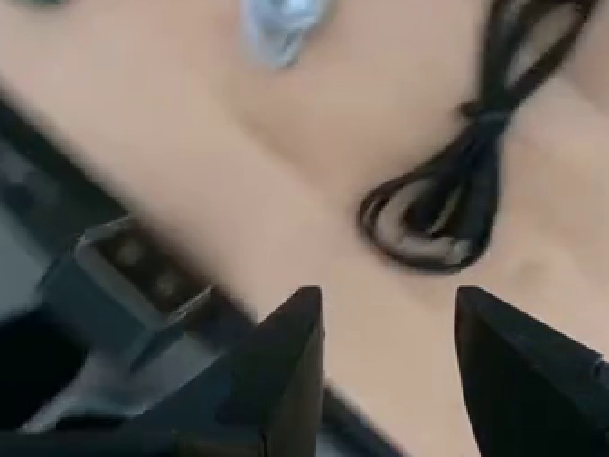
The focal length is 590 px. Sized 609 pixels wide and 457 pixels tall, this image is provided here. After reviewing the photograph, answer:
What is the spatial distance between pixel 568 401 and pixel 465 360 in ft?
0.11

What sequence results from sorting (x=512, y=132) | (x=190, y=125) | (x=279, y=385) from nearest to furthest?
(x=279, y=385) → (x=512, y=132) → (x=190, y=125)

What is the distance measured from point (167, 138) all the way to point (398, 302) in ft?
0.37

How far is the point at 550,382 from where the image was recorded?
2.76 inches

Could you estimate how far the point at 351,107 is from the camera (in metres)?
0.22

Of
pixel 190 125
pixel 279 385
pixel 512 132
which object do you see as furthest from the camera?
pixel 190 125

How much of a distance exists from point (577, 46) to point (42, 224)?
199 mm

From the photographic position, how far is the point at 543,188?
0.21m

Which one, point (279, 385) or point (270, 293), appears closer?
point (279, 385)

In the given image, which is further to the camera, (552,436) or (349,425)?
(349,425)

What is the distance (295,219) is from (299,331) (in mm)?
150

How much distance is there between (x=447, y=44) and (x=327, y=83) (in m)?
0.05

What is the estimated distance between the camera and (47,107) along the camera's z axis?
24.9 centimetres

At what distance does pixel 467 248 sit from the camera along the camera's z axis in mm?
218

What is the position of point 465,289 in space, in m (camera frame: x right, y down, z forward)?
(0.030, 0.011, 0.110)

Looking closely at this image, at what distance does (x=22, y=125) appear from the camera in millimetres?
252

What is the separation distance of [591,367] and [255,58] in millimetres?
184

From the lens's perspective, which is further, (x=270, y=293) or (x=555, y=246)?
(x=270, y=293)

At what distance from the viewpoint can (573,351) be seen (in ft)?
0.25

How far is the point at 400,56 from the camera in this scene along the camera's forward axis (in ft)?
0.71

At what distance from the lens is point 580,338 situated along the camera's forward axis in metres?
0.22

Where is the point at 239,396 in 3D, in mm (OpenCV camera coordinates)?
(-7, 18, 66)

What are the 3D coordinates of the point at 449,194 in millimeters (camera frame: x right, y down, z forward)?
(53, -13, 214)
